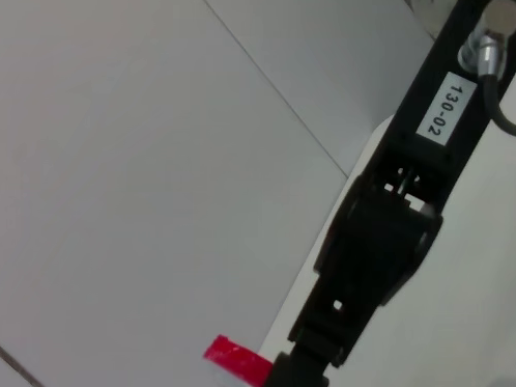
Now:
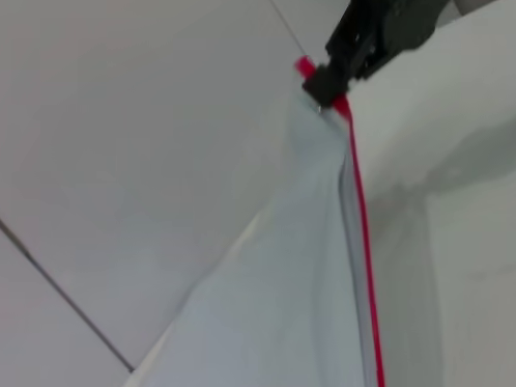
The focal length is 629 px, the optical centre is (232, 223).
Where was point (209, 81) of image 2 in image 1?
[219, 174]
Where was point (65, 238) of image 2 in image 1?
[87, 367]
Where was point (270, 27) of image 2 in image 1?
[272, 110]
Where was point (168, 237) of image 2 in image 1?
[194, 347]
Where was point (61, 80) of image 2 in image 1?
[68, 197]
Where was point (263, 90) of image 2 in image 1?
[273, 175]
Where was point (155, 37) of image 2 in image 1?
[160, 138]
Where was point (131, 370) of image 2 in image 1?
out of view
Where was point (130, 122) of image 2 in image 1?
[143, 230]
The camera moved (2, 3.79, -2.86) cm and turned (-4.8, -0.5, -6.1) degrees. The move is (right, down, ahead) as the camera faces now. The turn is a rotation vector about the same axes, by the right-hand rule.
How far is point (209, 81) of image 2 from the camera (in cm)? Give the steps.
In image 1: (219, 174)
Lens distortion: small
Corrected for the turn = (219, 174) rotated by (4.8, 0.5, 6.1) degrees = (233, 120)
Parallax in y = 120 − 81 = 39 px
Pixels from centre = 120 − 223 = -103 px
Depth = (focal length × move down − pixels from centre × move ahead) ÷ parallax = (629 × 3.79 − (-103) × (-2.86)) ÷ 39 = (2383.91 − 294.58) ÷ 39 = 2089.33 ÷ 39 = 53.6 cm
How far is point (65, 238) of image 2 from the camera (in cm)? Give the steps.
In image 1: (87, 367)
Lens distortion: small
Corrected for the turn = (87, 367) rotated by (4.8, 0.5, 6.1) degrees = (83, 297)
Parallax in y = 297 − 238 = 59 px
Pixels from centre = 297 − 223 = 74 px
Depth = (focal length × move down − pixels from centre × move ahead) ÷ parallax = (629 × 3.79 − 74 × (-2.86)) ÷ 59 = (2383.91 − (-211.64)) ÷ 59 = 2595.55 ÷ 59 = 44.0 cm
